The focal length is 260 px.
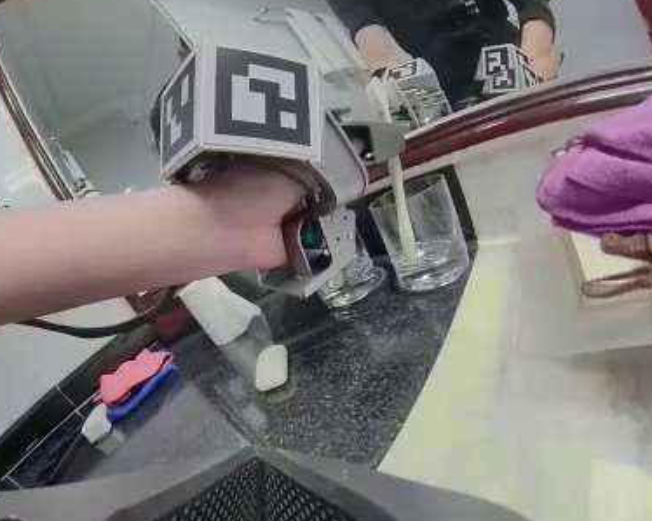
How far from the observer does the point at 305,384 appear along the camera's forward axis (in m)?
0.21

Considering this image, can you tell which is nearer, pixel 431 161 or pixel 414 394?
pixel 414 394

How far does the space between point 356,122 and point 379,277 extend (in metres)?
0.19

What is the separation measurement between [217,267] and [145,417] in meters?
0.29

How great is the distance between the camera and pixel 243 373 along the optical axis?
26.5cm

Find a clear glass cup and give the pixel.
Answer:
[426, 239]

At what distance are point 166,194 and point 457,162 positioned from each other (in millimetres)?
270

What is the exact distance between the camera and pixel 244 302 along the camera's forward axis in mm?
383

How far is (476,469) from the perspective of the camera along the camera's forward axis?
0.10 m

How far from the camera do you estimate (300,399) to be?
0.636 feet

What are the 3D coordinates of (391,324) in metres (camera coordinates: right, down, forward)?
(0.061, 0.057, 0.239)

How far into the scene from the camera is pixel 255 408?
0.666ft

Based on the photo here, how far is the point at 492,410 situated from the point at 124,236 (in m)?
0.22

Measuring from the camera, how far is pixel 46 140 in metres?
0.35

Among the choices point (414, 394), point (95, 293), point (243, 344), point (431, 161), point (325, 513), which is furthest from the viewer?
point (243, 344)

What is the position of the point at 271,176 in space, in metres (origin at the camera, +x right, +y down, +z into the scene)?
(-0.032, -0.051, 0.157)

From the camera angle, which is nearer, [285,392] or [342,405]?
[342,405]

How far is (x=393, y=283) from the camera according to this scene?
0.31 m
